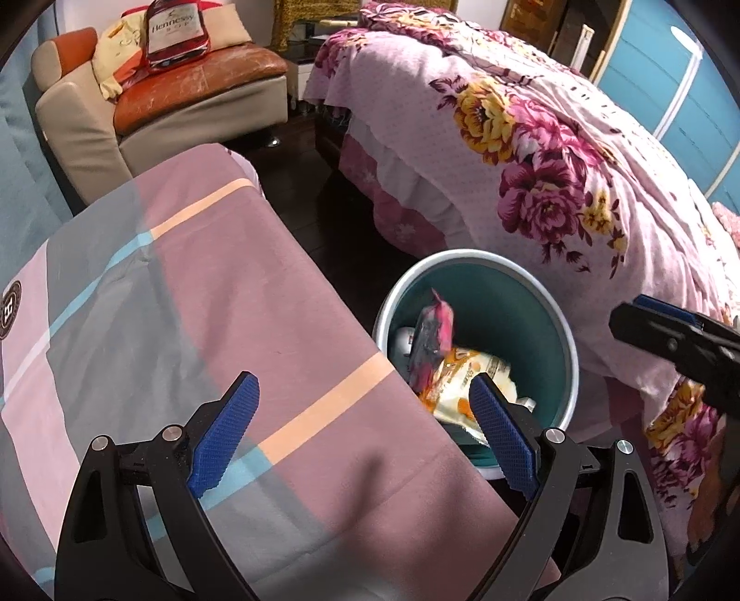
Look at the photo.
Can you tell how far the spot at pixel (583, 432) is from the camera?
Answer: Estimated at 29.2 centimeters.
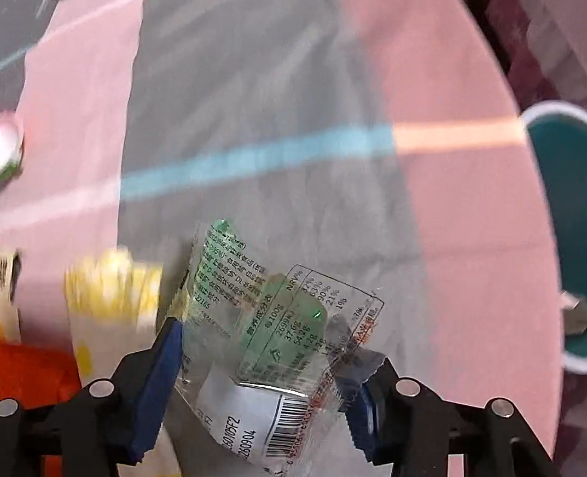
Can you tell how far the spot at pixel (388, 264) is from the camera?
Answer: Estimated at 15.6 centimeters.
